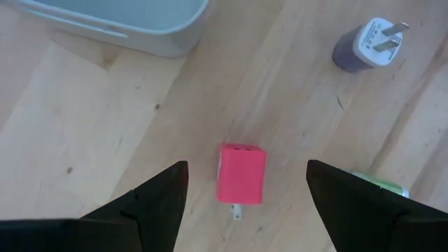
(1) Which direction, right or left as seen in the image, should the purple-and-white plug be nudged to get it farther from the pink plug block at (241, 173)?
a: right
b: left
Solution: a
(2) To crop the purple-and-white plug out of the photo while keeping the pink plug block at (241, 173), which edge should you trim from: top or bottom?
a: top
b: bottom
Solution: a
(3) Treating the image as a 2D array with row 0 at the bottom, is the pink plug block at (241, 173) in a lower-numbered row than the purple-and-white plug?
a: no
b: yes
Solution: b
(4) Reading the scene left to right like a line of text, which comes first, the pink plug block at (241, 173) or the purple-and-white plug?
a: the pink plug block
b: the purple-and-white plug
Solution: a
